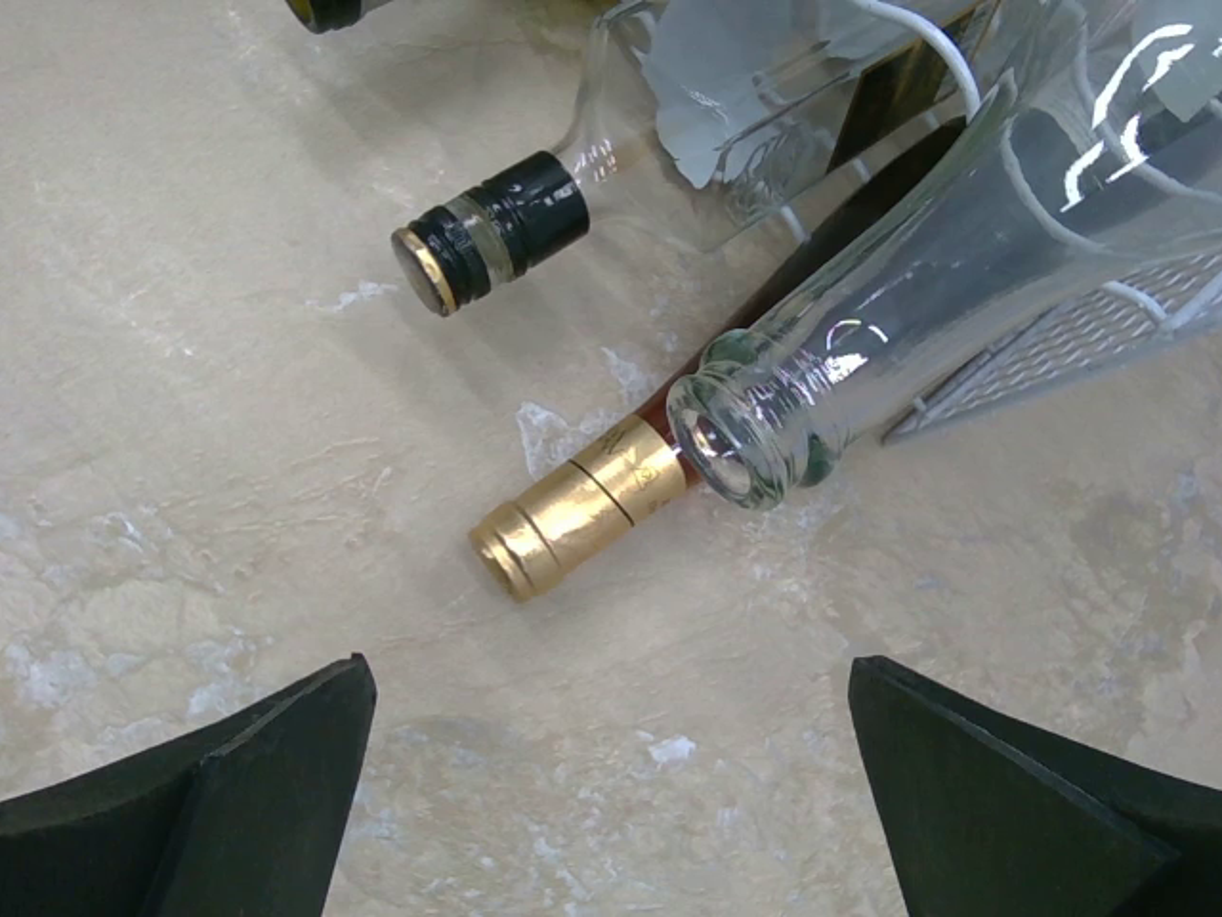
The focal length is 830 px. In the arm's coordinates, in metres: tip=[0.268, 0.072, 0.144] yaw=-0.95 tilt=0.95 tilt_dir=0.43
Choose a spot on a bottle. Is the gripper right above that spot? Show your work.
Bottle: pixel (1179, 113)
Spot straight below the gripper: (506, 651)
Gap right in the picture ≈ 0.113 m
Gap up in the picture ≈ 0.110 m
Picture right, in the arm's axes = (cos(yaw), sin(yaw)) = (cos(-0.95), sin(-0.95)) = (0.582, -0.813)
Picture up, in the arm's axes = (-sin(yaw), cos(yaw)) = (0.813, 0.582)
Move = gap right * picture right + gap up * picture up = 0.113 * (0.582, -0.813) + 0.110 * (0.813, 0.582) = (0.155, -0.028) m
Target = tip + move = (0.268, 0.072) + (0.155, -0.028) = (0.423, 0.044) m
Length of the move = sqrt(0.155^2 + (-0.028)^2) = 0.158 m
Lined up (within 0.02 m)? 0.158 >= 0.02, so no
